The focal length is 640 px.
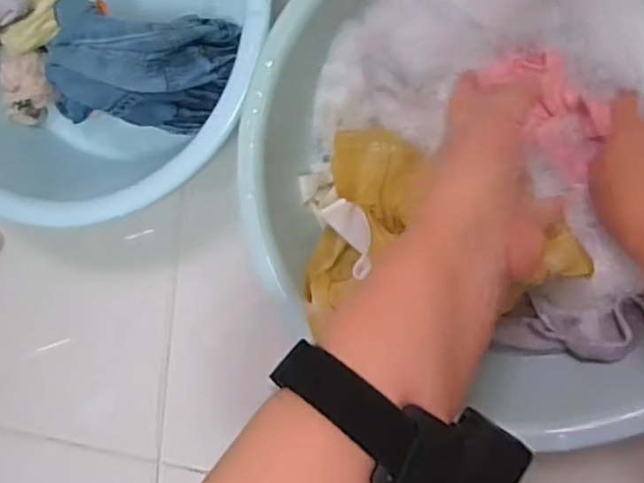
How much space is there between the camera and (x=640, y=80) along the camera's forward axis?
0.43 m

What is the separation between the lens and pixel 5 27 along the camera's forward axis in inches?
20.51

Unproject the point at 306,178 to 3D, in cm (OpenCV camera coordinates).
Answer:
(-1.1, -4.8, 47.4)

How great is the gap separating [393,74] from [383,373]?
0.25 m

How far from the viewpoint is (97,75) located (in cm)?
45.8

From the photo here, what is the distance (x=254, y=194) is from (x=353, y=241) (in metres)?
0.07

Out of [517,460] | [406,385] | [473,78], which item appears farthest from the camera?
[473,78]

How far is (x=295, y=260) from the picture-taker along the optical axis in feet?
1.48

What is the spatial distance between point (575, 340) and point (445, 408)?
0.22m

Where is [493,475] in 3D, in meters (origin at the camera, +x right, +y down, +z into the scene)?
(0.078, 0.105, 0.305)

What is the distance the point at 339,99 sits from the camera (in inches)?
18.35

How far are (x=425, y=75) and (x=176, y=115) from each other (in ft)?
0.66

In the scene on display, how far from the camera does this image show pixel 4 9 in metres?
0.50

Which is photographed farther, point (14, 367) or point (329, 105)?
point (14, 367)

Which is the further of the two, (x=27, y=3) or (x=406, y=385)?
(x=27, y=3)

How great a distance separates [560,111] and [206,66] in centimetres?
26.4

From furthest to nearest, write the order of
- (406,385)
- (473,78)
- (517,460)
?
(473,78)
(517,460)
(406,385)

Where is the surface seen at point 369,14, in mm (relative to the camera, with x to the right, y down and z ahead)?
(33, -160, 436)

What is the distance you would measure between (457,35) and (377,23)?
0.06m

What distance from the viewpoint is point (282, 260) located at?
17.46 inches

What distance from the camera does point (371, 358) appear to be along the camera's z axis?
26.3cm

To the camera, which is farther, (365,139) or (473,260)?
(365,139)

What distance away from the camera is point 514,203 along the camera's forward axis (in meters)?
0.30
